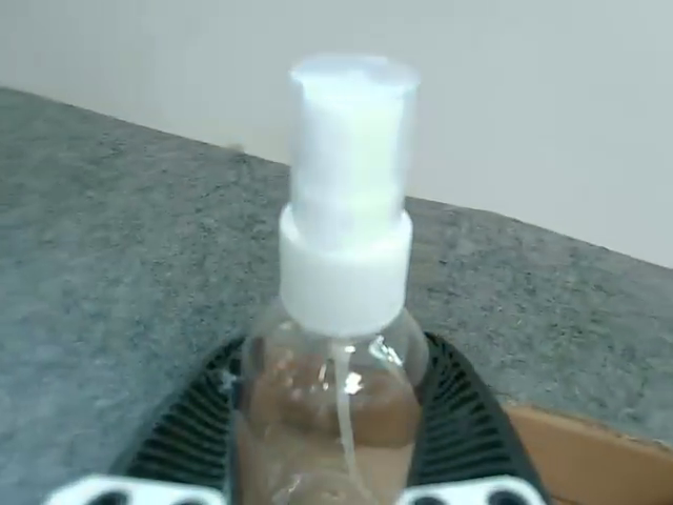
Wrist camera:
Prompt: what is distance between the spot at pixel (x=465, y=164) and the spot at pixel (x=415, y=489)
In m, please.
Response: 0.239 m or so.

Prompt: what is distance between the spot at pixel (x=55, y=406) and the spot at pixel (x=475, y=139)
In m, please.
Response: 0.247 m or so.

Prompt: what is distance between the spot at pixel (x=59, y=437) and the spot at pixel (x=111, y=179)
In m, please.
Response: 0.173 m or so.

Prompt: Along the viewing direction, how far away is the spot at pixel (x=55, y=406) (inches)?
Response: Depth: 7.4 in.

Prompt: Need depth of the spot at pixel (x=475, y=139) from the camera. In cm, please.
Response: The depth is 28.0 cm.

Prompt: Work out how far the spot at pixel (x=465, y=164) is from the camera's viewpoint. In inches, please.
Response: Maybe 11.4 in.

